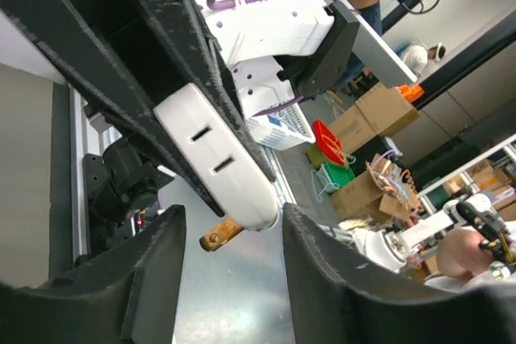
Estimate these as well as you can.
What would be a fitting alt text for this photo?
A tilted wrist-camera view of dark gripper fingers over a shiny grey surface, with robot arms and cardboard boxes in a cluttered workspace.
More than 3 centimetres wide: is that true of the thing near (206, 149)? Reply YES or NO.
NO
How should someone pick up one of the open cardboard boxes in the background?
Support it from underneath and keep it upright so that nothing inside spills out.
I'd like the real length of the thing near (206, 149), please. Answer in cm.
5 centimetres
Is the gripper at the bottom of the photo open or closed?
Open
